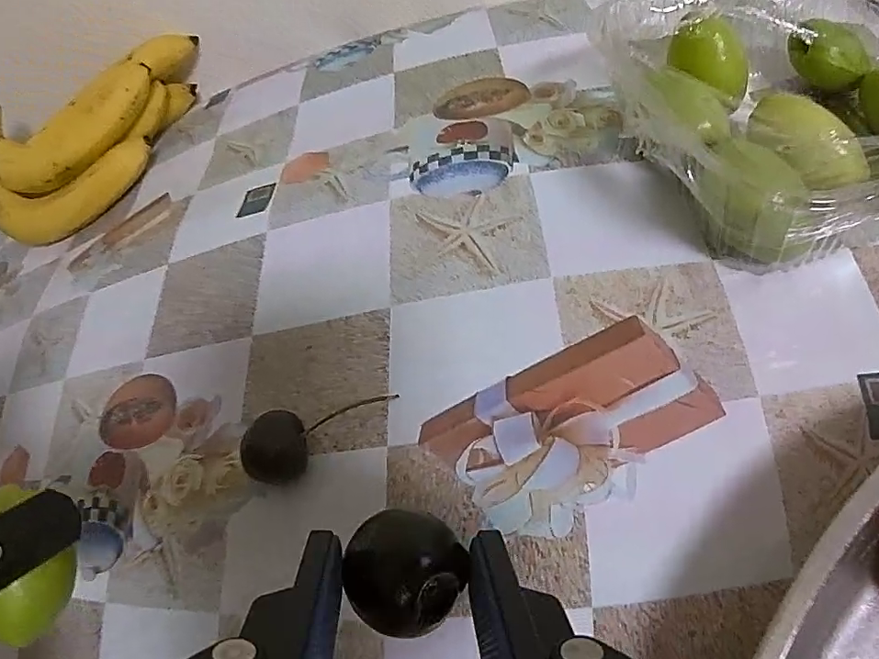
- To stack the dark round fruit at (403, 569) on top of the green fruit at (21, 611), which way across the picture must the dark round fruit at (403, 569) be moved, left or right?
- left
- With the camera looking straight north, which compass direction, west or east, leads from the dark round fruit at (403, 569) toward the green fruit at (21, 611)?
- west
